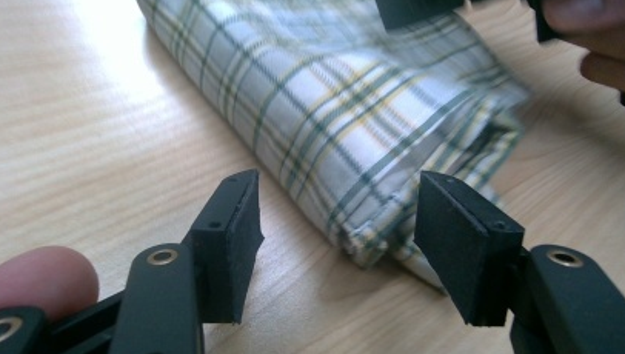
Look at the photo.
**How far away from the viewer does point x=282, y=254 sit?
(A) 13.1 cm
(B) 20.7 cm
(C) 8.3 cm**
(A) 13.1 cm

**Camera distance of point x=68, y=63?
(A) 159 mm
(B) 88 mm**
(A) 159 mm

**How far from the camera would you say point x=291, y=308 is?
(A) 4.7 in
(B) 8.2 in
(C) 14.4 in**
(A) 4.7 in

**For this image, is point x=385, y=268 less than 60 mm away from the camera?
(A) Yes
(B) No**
(B) No

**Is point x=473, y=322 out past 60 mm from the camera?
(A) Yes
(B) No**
(A) Yes

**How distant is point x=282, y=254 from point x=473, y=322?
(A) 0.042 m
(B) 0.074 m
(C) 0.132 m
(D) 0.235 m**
(B) 0.074 m

